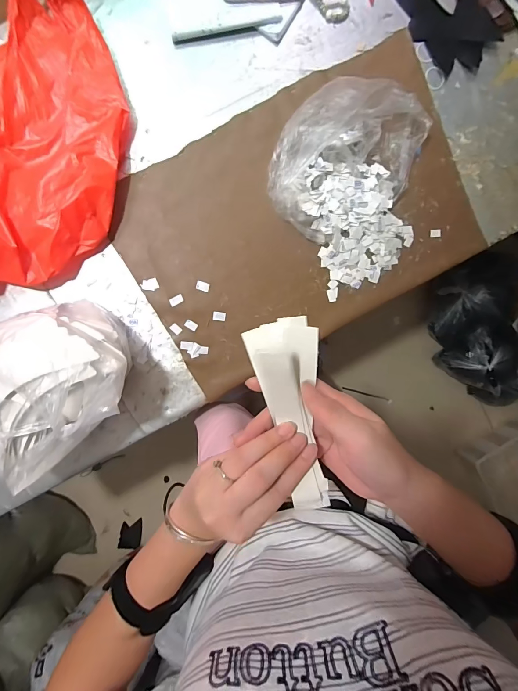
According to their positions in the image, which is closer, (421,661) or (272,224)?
(421,661)

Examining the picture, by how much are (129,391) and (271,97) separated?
2.119 ft

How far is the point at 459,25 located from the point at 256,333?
0.876m

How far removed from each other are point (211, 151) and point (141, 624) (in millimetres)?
726

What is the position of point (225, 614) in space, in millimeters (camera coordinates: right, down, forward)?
(-28, 226, 279)

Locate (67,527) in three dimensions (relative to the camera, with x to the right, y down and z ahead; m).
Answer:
(-0.737, 0.701, 1.280)

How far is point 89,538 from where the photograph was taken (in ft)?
4.507

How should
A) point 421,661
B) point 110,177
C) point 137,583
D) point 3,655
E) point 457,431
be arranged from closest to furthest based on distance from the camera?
point 421,661, point 137,583, point 110,177, point 3,655, point 457,431

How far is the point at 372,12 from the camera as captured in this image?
66.3 cm

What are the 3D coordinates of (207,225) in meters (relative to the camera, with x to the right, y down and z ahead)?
(-0.103, -0.239, 0.665)

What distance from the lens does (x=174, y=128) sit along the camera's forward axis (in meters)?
0.641

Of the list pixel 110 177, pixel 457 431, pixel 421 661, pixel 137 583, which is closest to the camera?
pixel 421 661

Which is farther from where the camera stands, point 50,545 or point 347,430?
point 50,545

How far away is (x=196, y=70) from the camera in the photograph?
634 millimetres

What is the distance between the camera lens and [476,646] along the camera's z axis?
0.227m

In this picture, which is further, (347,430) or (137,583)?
(137,583)

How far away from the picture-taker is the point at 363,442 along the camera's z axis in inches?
9.69

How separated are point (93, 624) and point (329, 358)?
1.156 metres

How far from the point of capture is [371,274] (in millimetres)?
700

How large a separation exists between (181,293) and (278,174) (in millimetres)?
289

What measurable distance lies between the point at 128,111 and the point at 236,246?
12.07 inches

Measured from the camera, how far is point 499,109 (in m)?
0.705

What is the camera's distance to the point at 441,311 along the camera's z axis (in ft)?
4.812
